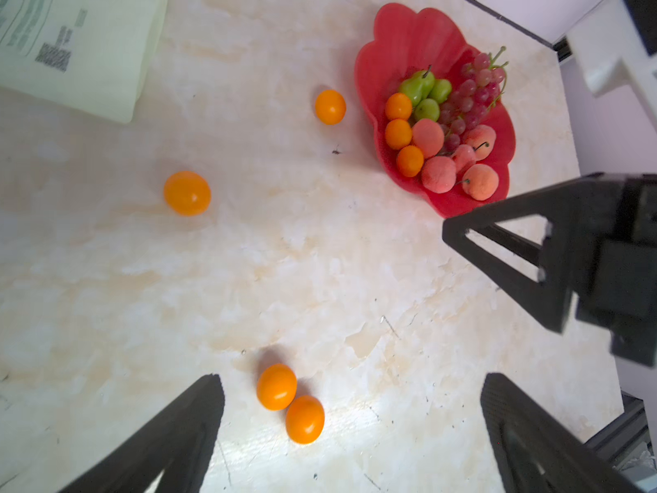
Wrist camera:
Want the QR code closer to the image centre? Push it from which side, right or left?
Left
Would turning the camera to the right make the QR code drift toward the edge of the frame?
Yes
